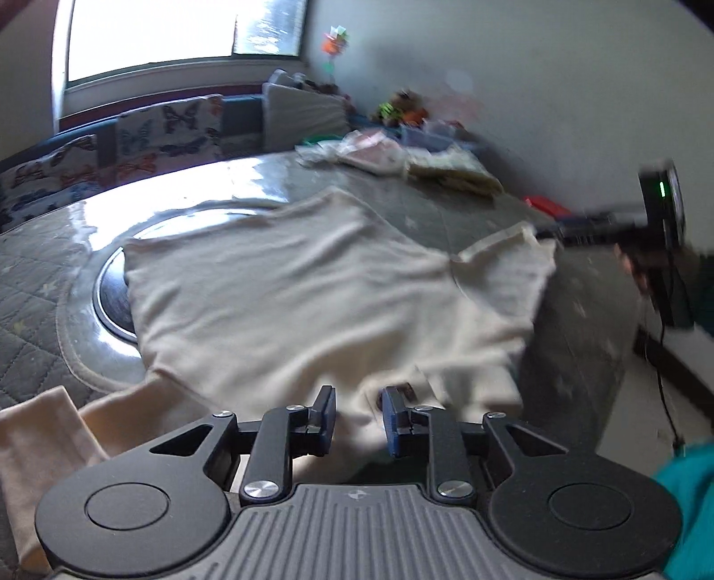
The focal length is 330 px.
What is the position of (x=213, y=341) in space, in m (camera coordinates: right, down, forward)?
(-0.101, 0.020, 0.213)

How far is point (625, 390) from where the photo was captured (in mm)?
226

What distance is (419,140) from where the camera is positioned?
5.294 feet

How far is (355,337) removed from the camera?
0.226 m

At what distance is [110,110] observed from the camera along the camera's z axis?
1.314m

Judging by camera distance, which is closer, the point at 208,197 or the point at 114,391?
the point at 114,391

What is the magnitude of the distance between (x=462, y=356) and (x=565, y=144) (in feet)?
5.507

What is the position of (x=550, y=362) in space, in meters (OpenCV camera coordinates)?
(0.161, 0.042, 0.243)

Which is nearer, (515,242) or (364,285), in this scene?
(364,285)

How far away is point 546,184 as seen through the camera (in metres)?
1.439

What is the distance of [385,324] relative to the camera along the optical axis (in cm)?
24.5

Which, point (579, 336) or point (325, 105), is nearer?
point (579, 336)

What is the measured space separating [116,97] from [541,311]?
2.667 m

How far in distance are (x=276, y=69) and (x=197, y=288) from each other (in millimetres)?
2894

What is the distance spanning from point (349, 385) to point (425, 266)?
0.162 m

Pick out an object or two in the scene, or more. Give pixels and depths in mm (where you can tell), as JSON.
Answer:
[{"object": "cream long-sleeved shirt", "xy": [290, 289], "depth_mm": 271}, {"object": "round metal disc", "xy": [112, 298], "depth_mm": 236}, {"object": "grey quilted table", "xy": [31, 267]}]

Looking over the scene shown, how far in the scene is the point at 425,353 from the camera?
0.226 metres

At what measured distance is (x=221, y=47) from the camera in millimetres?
1863
